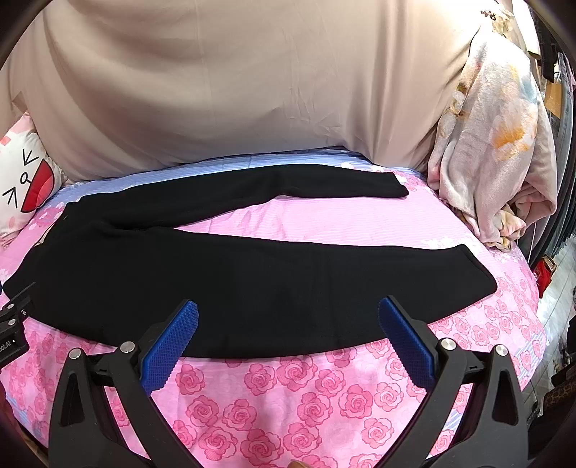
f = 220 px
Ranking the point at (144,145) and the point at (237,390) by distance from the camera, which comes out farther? the point at (144,145)
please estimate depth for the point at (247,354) approximately 190 mm
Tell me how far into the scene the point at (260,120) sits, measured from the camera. approximately 481 mm
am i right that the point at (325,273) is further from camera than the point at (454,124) no
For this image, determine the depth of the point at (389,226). approximately 346 mm
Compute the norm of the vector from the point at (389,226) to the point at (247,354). approximately 291 mm
